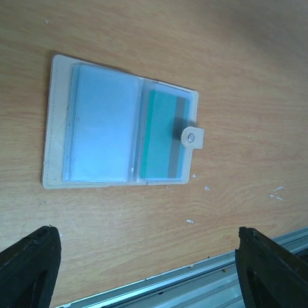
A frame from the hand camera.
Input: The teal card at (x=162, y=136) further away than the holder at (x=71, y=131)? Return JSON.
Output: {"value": true}
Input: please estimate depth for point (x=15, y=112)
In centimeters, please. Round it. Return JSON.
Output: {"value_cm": 18}
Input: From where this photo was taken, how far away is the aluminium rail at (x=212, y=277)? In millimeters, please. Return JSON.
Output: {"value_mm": 349}
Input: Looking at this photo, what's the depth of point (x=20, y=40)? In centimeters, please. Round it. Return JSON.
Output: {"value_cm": 18}
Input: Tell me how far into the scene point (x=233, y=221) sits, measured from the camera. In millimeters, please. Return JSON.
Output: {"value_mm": 357}
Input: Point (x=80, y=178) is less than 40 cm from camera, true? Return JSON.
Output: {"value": true}
